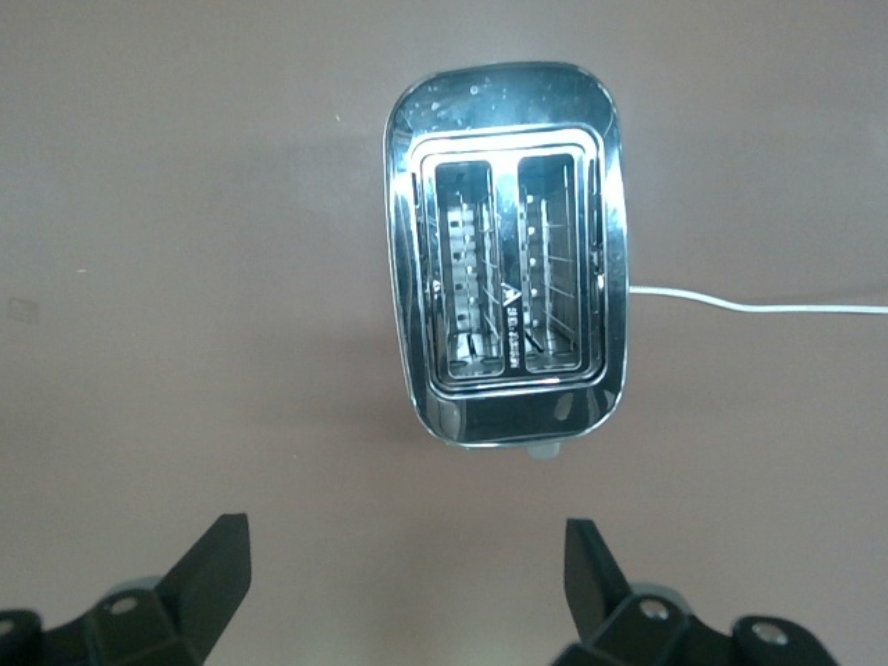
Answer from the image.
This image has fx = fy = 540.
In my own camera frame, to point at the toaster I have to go up.
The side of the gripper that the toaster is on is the right.
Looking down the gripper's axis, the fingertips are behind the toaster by 7.7 in.
